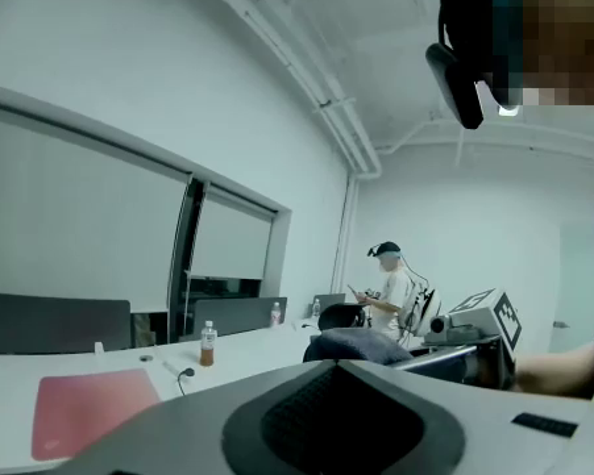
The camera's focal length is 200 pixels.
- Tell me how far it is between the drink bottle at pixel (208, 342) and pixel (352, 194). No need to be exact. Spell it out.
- Two hundred thirty-nine centimetres
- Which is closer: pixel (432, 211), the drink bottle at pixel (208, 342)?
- The drink bottle at pixel (208, 342)
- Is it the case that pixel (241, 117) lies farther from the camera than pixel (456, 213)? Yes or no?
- No
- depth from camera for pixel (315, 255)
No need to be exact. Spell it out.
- Two hundred eight centimetres
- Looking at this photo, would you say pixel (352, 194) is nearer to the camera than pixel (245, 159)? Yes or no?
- No
